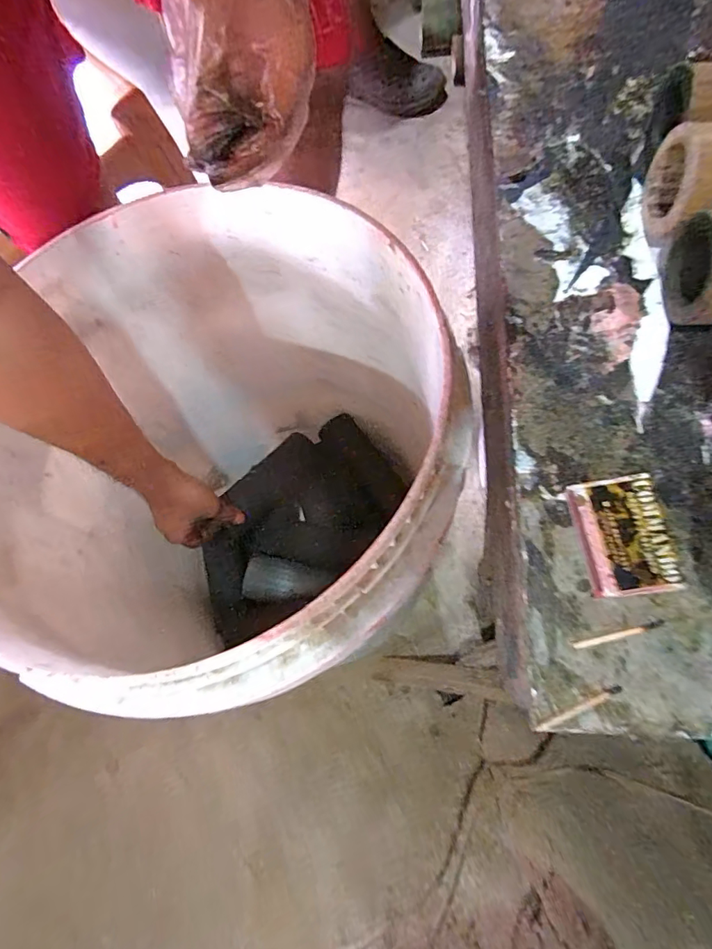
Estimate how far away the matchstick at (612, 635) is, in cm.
22.1
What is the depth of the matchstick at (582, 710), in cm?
21.3
